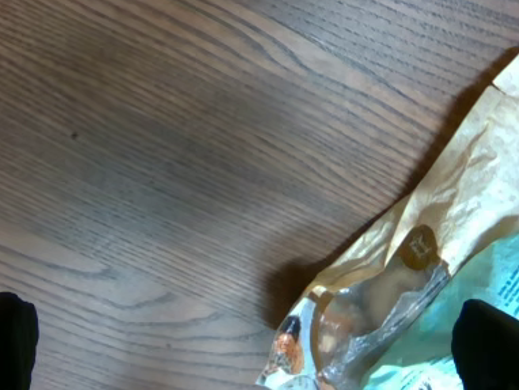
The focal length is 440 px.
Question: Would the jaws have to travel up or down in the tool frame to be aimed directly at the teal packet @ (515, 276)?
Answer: Down

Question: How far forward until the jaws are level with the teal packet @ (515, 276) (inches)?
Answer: About 3.4 inches

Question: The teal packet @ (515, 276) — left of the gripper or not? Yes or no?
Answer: No

